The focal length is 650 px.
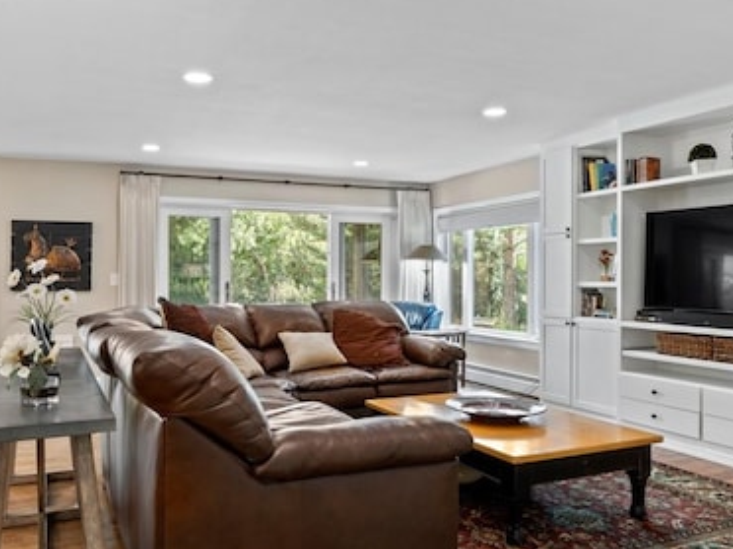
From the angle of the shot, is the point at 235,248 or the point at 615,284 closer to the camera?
the point at 615,284

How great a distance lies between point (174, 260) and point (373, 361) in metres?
2.94

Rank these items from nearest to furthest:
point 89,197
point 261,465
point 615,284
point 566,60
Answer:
point 261,465, point 566,60, point 615,284, point 89,197

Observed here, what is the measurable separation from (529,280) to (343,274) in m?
2.15

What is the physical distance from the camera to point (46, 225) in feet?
20.1

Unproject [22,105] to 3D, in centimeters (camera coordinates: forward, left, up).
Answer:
(418, 230, 113)

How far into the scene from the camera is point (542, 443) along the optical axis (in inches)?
113

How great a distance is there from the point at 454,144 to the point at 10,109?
348cm

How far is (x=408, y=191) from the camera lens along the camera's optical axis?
7.72 m

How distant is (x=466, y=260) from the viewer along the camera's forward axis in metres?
7.52

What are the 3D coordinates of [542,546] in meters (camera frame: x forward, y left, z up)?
(2.76, -0.73, -1.13)

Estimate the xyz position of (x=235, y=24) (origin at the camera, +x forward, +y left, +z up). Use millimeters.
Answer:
(2914, 603, 1145)

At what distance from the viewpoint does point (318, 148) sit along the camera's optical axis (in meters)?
5.77

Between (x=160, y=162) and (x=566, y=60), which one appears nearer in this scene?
(x=566, y=60)

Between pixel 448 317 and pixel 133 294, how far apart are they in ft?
11.7

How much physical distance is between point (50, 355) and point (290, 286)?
5235mm

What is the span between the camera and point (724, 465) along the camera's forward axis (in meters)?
4.02

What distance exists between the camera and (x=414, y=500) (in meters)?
2.16

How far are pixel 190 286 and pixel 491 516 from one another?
457 cm

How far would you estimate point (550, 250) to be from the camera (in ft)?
18.3

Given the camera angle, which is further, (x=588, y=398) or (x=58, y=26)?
(x=588, y=398)

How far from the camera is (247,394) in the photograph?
6.26 feet

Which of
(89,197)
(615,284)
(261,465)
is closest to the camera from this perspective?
(261,465)
